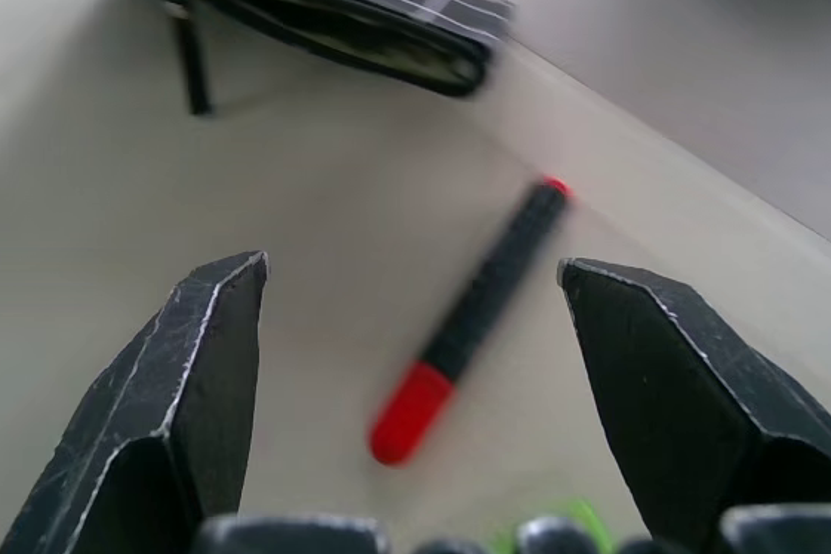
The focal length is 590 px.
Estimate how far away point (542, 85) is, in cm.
25.7
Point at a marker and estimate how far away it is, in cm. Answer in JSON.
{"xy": [425, 390], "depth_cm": 18.7}
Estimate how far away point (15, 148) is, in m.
0.240
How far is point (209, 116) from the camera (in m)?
0.243
